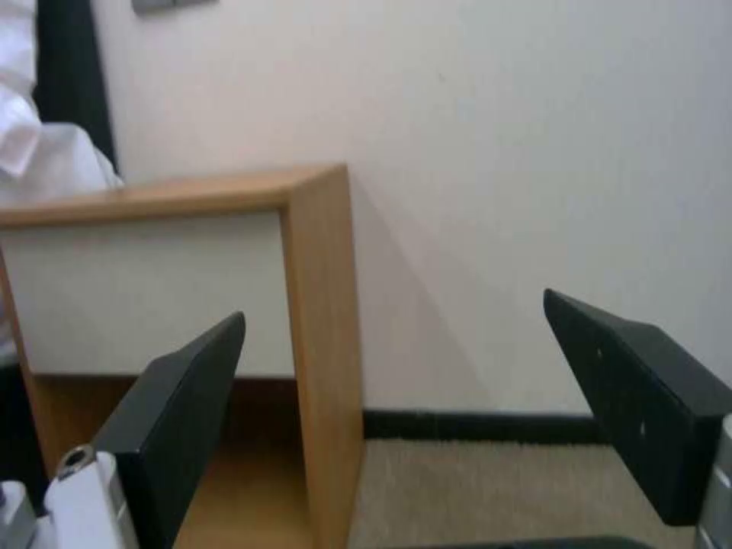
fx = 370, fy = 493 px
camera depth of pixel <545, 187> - 65.2 cm
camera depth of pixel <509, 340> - 71.6 cm
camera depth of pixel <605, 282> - 66.8 cm
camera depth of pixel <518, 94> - 62.9 cm
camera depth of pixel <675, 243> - 63.8 cm
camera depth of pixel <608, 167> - 63.0 cm
